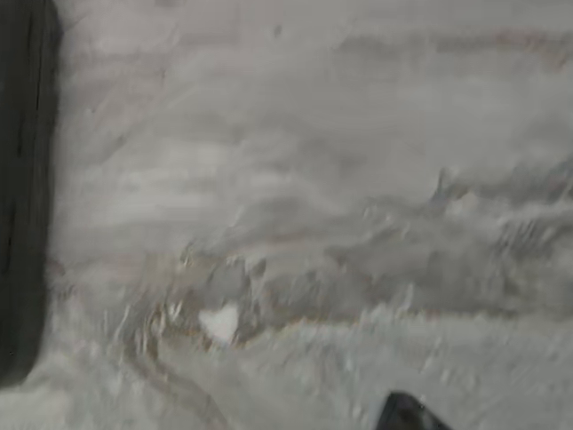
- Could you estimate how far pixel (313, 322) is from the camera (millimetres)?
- About 329 mm.
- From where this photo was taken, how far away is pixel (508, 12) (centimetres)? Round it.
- About 36 cm.
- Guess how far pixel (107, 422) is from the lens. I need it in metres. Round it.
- About 0.33 m.
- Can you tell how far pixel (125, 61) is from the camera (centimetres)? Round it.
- About 41 cm.
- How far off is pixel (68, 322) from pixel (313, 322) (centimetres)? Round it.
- About 14 cm.
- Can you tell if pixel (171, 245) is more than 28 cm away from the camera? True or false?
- True.
